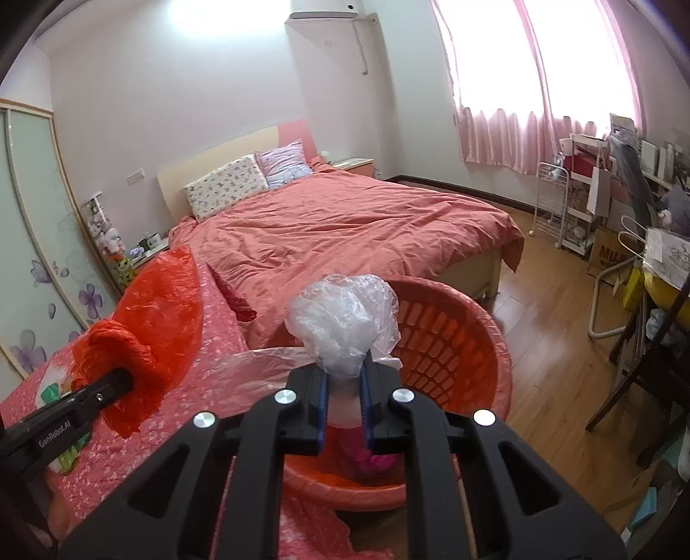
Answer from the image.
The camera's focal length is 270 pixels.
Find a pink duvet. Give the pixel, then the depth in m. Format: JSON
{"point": [345, 224], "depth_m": 1.17}
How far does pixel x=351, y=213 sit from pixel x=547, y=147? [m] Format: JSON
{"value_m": 1.64}
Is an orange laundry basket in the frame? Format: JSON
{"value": true}
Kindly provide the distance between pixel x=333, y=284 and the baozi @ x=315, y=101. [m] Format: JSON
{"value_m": null}
